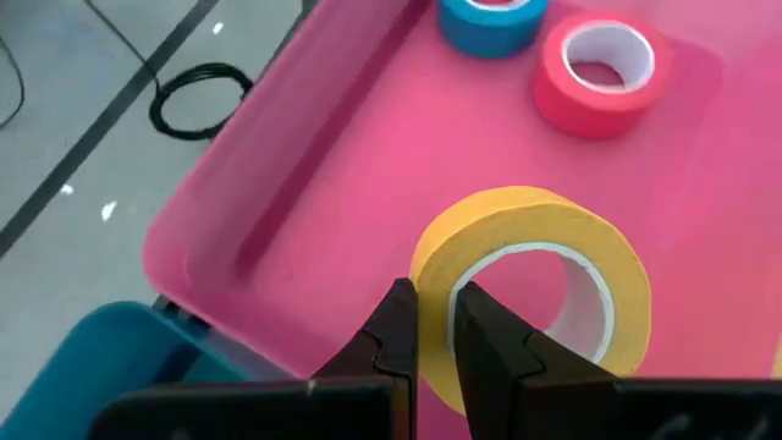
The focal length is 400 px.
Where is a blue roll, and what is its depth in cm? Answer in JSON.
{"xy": [491, 18], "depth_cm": 19.6}
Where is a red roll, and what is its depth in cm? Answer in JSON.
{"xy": [599, 73], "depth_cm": 20.0}
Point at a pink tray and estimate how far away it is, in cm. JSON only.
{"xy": [306, 183], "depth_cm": 19.6}
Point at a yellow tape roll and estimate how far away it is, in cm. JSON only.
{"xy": [526, 287], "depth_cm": 17.2}
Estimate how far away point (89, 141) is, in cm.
122.8
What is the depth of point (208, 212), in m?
0.145
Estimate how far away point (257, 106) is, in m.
0.149
